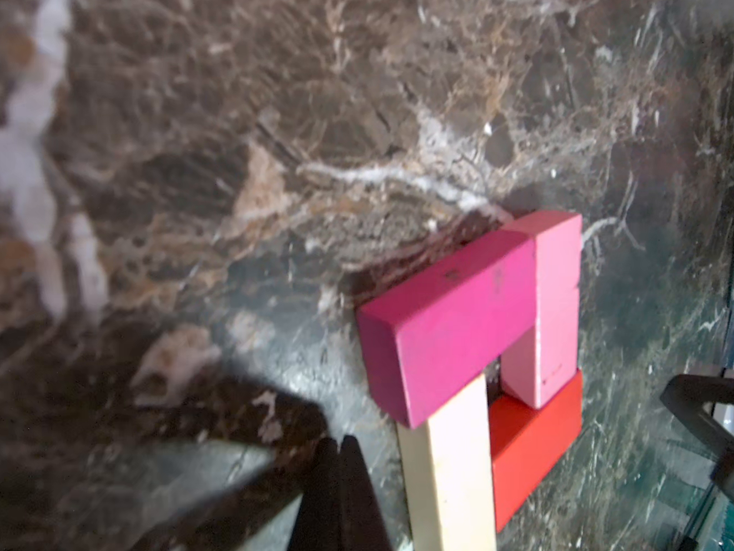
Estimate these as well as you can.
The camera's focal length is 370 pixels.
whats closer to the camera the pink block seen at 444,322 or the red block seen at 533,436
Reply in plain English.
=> Measured from the camera, the closer of the pink block seen at 444,322 and the red block seen at 533,436 is the pink block.
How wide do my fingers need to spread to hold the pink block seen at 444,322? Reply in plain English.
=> In reality, the pink block seen at 444,322 is 3 centimeters wide.
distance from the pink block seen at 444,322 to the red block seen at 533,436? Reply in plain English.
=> As the crow flies, the pink block seen at 444,322 to the red block seen at 533,436 is 7 centimeters.
